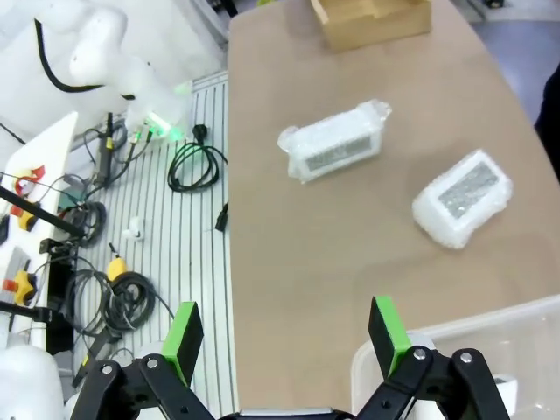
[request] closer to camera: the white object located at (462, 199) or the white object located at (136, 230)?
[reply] The white object located at (462, 199), by the look of it.
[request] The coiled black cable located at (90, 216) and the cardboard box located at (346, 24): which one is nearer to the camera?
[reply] It's the cardboard box.
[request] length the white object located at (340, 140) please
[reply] 15.4 cm or so.
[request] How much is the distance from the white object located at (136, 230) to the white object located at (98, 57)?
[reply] Close to 44.0 cm.
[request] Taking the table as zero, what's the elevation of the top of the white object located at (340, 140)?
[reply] It reaches 8.1 cm.
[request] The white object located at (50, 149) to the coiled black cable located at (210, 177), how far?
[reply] Estimated: 73.7 cm.
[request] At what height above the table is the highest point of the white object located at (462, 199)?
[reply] Its top is 7.1 cm up.
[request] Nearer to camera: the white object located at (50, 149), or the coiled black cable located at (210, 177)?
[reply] the coiled black cable
